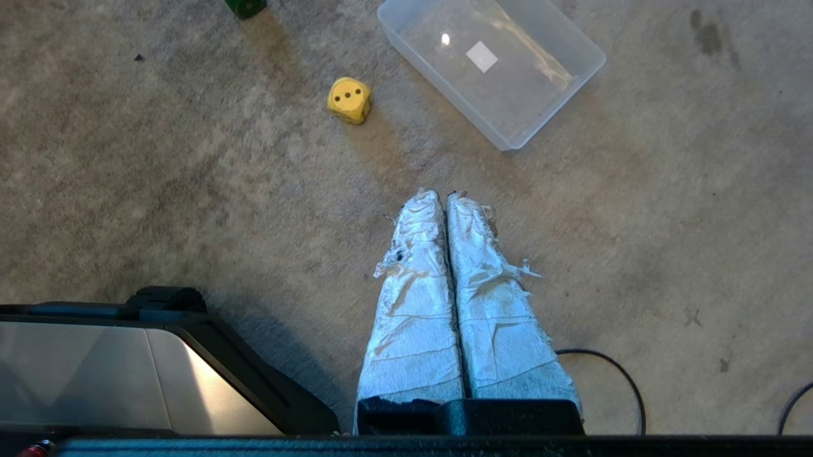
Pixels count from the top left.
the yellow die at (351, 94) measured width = 5.9 cm
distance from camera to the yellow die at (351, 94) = 55.9 cm
